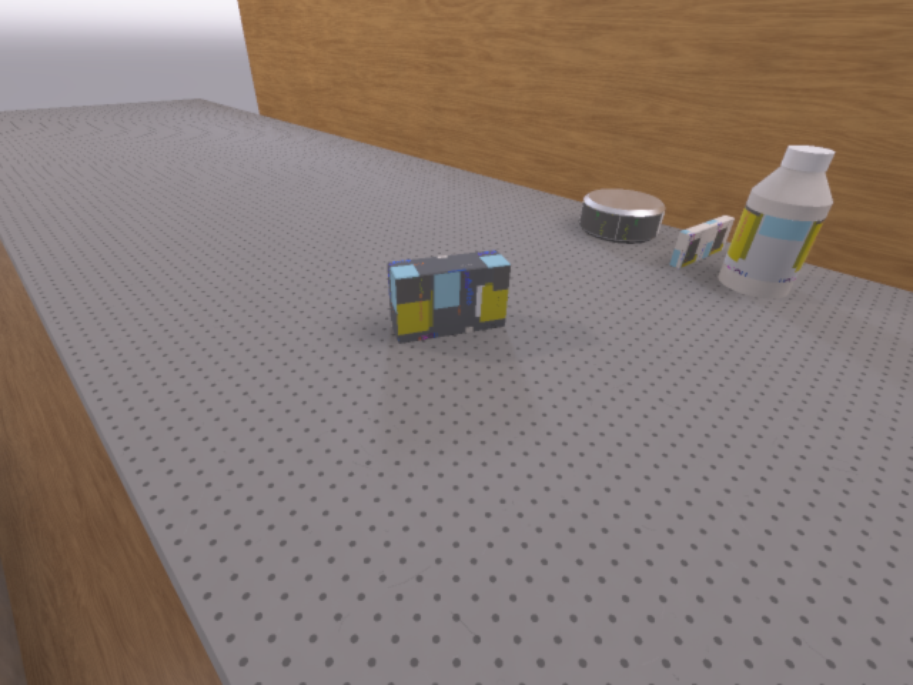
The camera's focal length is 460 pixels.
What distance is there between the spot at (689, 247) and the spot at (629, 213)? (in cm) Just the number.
7.0
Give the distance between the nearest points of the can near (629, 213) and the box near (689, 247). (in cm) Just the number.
4.4
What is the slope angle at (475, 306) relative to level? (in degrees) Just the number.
90
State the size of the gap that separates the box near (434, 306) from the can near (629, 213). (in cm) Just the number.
19.6
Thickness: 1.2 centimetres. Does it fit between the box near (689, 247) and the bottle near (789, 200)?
Yes.
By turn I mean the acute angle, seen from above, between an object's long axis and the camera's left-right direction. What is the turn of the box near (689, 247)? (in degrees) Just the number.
37
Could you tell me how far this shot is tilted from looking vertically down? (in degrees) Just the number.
56
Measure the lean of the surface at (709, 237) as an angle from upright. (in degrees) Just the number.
0
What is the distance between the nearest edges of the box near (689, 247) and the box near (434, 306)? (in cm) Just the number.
19.8
